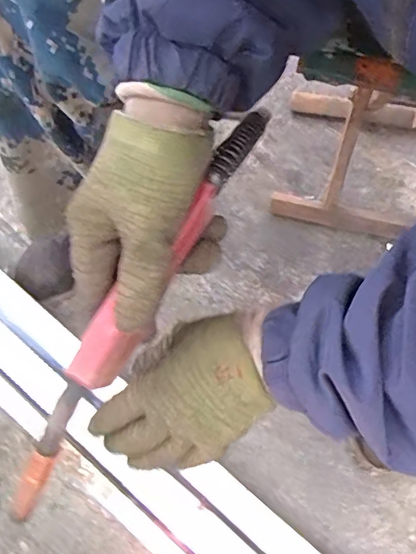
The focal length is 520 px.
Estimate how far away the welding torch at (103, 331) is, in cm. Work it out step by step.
Opposite edges: (258, 108), (12, 503)
True span ≈ 31.8 cm
Span in pixels = √((258 - 12)² + (503 - 108)²) = 465 px
Distance = focal length · true span / span in pixels = 520 · 31.8 / 465 = 35.6 cm
